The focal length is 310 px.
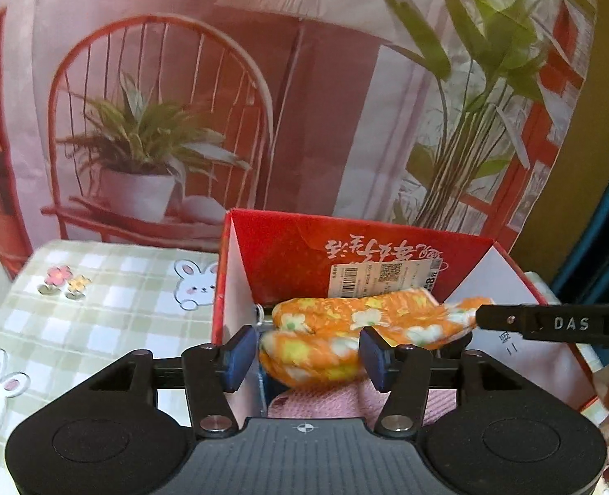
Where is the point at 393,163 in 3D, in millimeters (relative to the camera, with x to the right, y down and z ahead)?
(129, -123, 426)

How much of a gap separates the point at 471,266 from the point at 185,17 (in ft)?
1.543

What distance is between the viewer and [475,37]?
0.303m

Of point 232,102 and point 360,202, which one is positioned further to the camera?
point 360,202

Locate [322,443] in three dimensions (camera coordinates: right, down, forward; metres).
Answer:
(0.004, 0.039, 0.053)

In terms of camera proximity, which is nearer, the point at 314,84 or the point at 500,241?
the point at 314,84

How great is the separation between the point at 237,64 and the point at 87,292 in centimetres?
33.1

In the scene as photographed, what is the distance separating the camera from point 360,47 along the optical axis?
1.074ft

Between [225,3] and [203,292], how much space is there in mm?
360

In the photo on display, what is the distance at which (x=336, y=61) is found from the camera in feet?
1.114

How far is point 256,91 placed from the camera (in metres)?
0.361

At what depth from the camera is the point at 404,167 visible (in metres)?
0.429

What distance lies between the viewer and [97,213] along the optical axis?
17.73 inches

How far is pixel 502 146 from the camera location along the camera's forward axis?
1.306 ft

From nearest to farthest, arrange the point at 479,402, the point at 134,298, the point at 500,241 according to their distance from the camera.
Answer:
the point at 479,402
the point at 134,298
the point at 500,241

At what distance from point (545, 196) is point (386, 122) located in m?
0.371

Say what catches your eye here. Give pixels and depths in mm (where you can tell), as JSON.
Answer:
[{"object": "orange floral cloth", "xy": [353, 331]}, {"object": "red cardboard box", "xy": [295, 245], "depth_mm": 269}, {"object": "pink towel", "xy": [332, 405]}]

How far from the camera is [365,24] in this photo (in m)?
0.308
